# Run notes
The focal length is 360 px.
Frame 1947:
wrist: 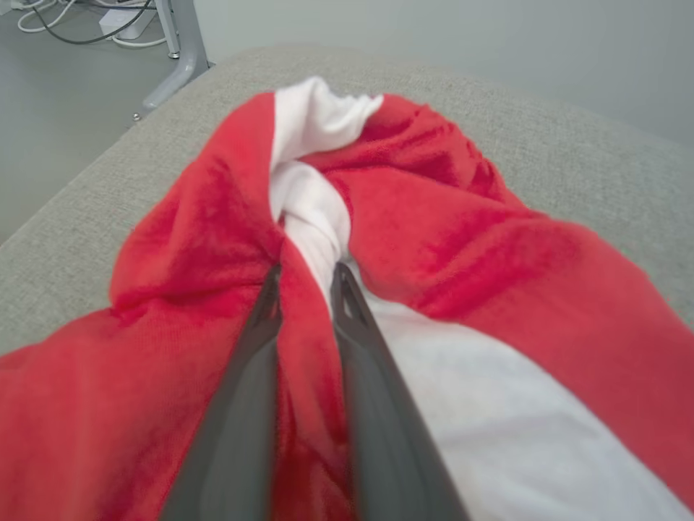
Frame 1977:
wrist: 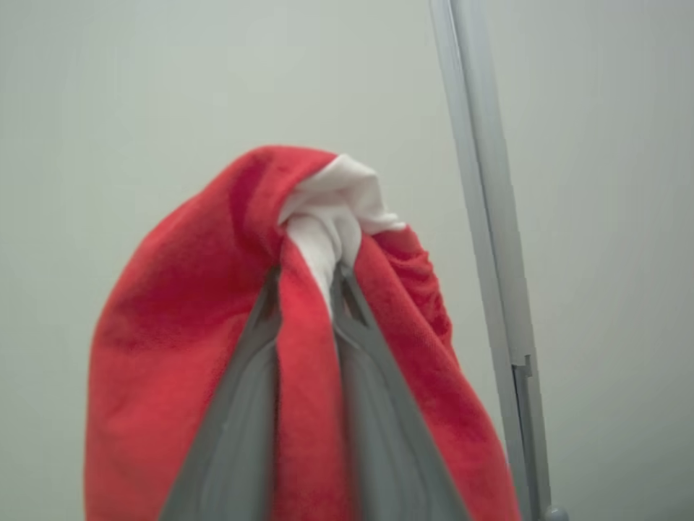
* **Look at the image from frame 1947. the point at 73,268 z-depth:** 13.0 centimeters
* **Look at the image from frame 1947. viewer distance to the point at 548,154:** 17.3 centimeters
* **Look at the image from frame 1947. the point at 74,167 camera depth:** 62.8 centimeters
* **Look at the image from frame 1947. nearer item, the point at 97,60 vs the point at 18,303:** The point at 18,303
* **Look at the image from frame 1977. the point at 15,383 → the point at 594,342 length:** 81.3 centimeters
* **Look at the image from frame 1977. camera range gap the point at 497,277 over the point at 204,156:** 8.4 centimeters
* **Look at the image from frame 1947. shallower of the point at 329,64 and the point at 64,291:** The point at 64,291
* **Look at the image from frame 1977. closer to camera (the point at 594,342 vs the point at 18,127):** The point at 18,127
